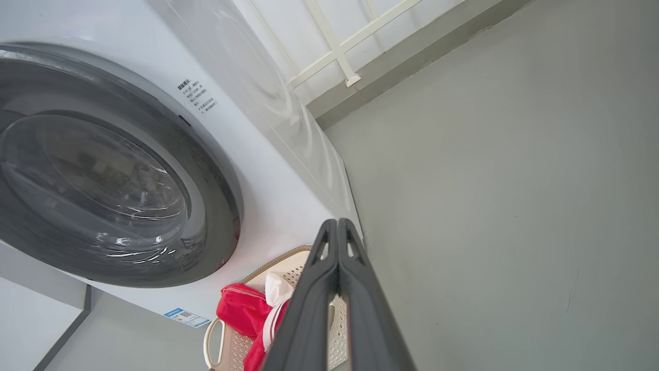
| the spot at pixel (x=161, y=157) depth from viewpoint | 38.7 cm |
| the spot at pixel (x=51, y=235) z-depth | 50.6 cm |
| depth reading for the spot at pixel (x=54, y=47) | 29.0 cm |
| the spot at pixel (x=161, y=233) range from camera | 52.6 cm |
| front-most of the spot at pixel (x=246, y=339), the spot at pixel (x=274, y=144) | the spot at pixel (x=274, y=144) |
| camera range to the spot at pixel (x=563, y=302) | 36.5 cm |
| the spot at pixel (x=54, y=47) / the spot at pixel (x=274, y=144) distance | 29.4 cm |
